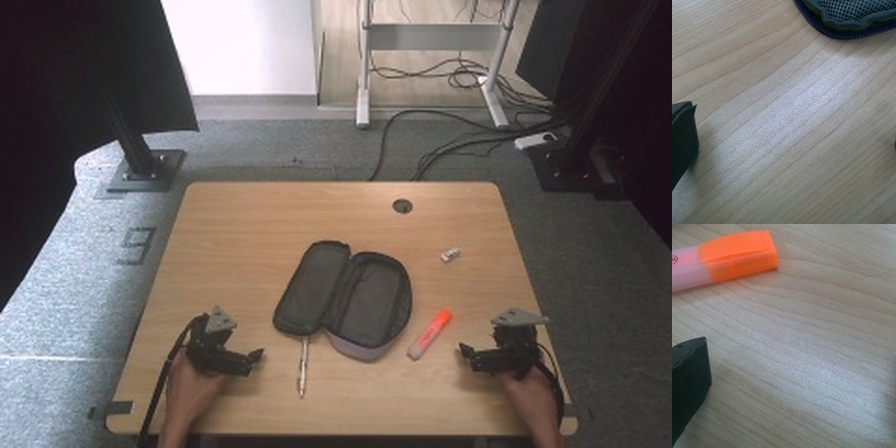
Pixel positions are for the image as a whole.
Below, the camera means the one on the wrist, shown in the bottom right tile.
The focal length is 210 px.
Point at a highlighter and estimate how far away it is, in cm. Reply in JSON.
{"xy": [682, 264], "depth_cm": 11.0}
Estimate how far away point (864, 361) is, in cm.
10.1
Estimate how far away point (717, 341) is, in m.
0.106
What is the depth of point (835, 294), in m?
0.119
